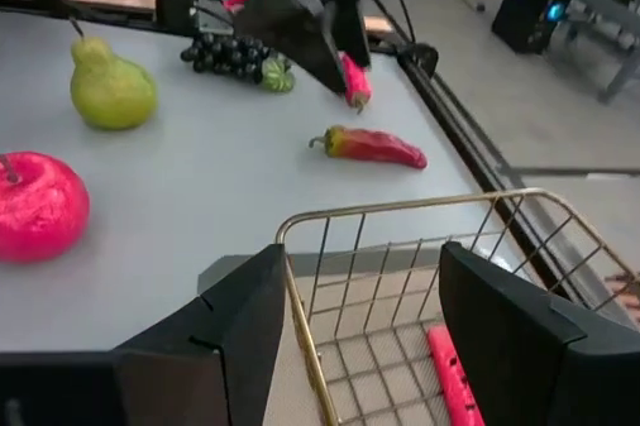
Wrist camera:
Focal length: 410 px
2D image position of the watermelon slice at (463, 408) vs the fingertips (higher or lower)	lower
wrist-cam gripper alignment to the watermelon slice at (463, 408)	81 mm right, 184 mm down
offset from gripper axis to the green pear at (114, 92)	228 mm left, 11 mm up
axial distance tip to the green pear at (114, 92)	320 mm
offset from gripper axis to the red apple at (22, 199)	221 mm left, 42 mm down
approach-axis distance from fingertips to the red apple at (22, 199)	162 mm
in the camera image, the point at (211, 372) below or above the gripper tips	below
